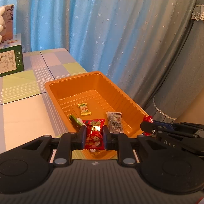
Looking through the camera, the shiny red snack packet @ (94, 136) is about 142mm away.
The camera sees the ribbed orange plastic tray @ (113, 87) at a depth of 394mm.
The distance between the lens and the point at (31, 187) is 36mm.
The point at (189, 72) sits 780mm from the camera.
